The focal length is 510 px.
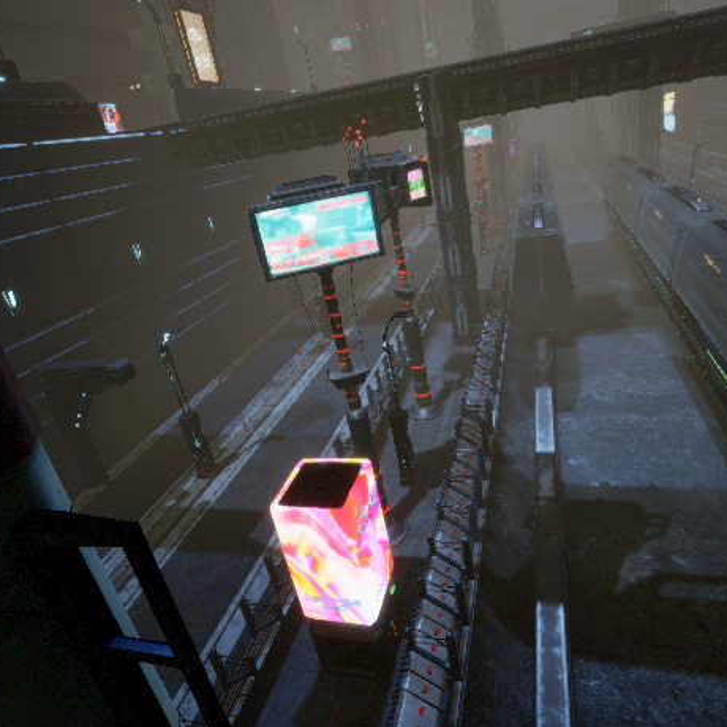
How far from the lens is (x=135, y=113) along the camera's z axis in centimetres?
3593

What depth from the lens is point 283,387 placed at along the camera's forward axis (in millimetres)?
24082

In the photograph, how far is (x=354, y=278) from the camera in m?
39.1

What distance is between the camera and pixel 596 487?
1581 cm

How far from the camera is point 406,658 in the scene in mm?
11162

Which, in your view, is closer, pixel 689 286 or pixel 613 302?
pixel 689 286

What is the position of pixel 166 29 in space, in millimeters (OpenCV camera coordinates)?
(-16855, -28878, 42691)

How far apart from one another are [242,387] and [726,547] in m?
19.8

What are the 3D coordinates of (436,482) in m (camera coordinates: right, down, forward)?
(2.33, 3.66, 15.92)

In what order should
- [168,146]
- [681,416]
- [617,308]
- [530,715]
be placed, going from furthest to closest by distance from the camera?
[617,308] > [168,146] > [681,416] > [530,715]

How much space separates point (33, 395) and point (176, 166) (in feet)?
40.7

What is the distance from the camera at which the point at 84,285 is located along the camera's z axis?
1985 centimetres

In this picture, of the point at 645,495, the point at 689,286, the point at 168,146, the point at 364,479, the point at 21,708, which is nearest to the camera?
the point at 21,708

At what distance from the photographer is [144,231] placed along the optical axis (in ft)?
74.1

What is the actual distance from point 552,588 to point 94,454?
1587cm

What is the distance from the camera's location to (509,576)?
1332 centimetres

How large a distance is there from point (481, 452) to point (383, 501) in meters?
3.33

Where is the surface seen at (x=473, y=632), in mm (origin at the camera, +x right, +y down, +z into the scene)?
(2453, 5881, 11447)

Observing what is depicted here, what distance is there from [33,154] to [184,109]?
1208cm

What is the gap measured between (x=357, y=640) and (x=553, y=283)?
1799 centimetres

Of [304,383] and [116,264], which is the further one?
[304,383]

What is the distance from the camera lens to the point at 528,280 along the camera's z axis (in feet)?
76.4
